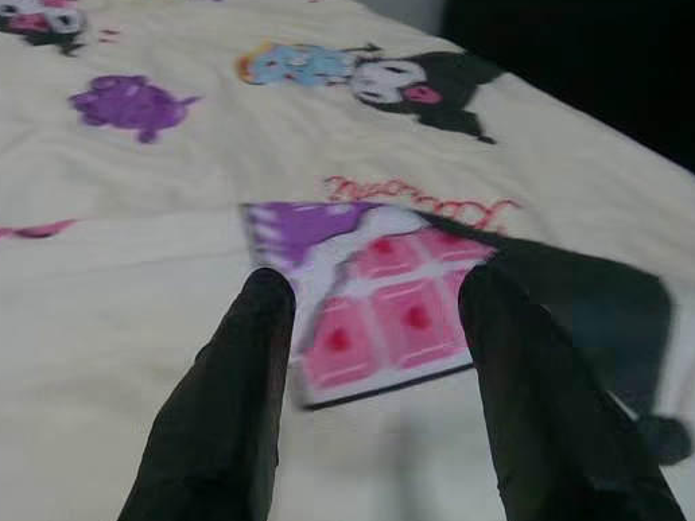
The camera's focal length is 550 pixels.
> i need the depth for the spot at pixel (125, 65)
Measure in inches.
21.9
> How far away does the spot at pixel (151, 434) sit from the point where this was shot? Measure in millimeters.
67
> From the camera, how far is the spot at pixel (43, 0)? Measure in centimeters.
65.8
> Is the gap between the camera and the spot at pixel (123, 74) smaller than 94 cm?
Yes.
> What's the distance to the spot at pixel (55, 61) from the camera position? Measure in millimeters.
546
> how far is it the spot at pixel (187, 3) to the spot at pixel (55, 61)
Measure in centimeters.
25.0
